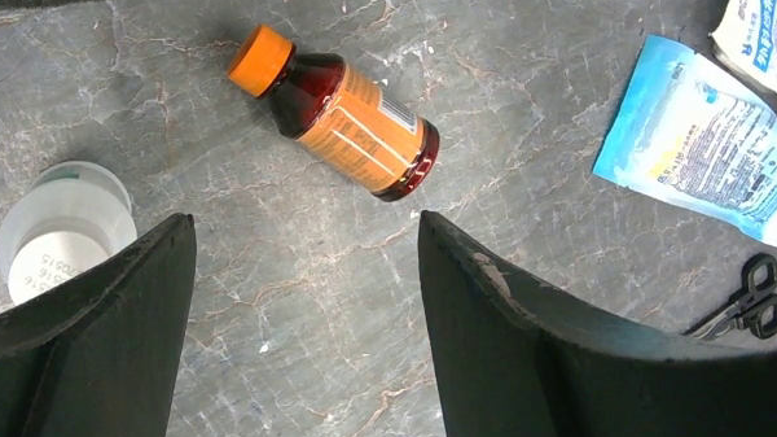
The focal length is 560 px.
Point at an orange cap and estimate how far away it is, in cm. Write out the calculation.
Pixel: (263, 55)
Edges: (241, 88), (277, 34)
Span in the image = √((277 − 241)² + (88 − 34)²) = 65 px
Actual span ≈ 2.7 cm
Distance = focal length × actual span ÷ span in the image = 560 × 2.7 ÷ 65 = 23.3 cm
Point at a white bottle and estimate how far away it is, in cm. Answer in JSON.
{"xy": [67, 226], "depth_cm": 16.4}
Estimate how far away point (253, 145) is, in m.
0.275
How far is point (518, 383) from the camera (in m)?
0.077
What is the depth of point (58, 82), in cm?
24.4
